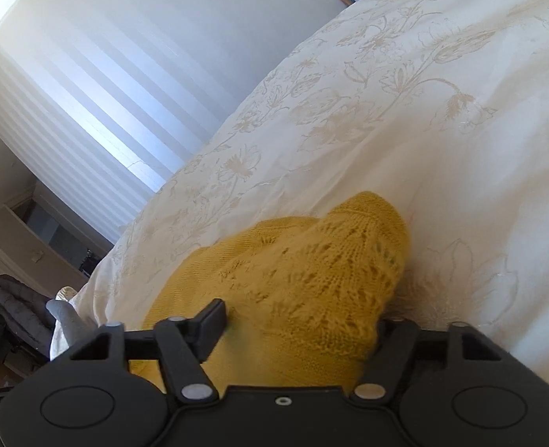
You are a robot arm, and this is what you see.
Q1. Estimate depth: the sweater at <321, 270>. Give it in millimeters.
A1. 98

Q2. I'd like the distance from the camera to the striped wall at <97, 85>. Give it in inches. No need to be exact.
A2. 43

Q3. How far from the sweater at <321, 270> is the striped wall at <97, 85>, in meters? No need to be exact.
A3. 1.46

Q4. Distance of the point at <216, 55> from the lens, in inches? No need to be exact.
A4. 47

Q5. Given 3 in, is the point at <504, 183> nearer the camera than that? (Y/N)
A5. N

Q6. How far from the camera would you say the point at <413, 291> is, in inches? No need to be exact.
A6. 5

